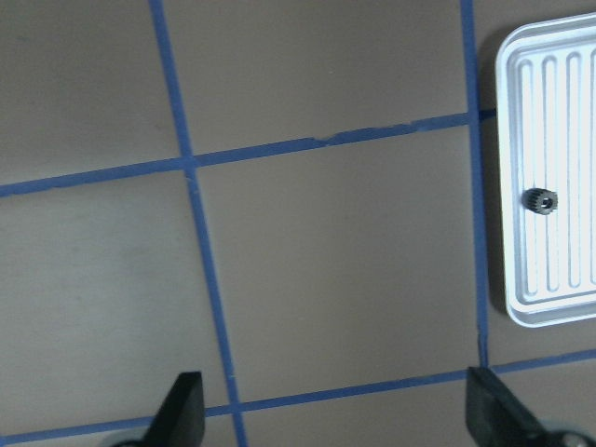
In this image, the depth of pixel (119,418) is roughly 16.2 inches.
In this image, the depth of pixel (260,413) is roughly 16.6 inches.
In this image, the depth of pixel (122,167) is roughly 14.4 inches.
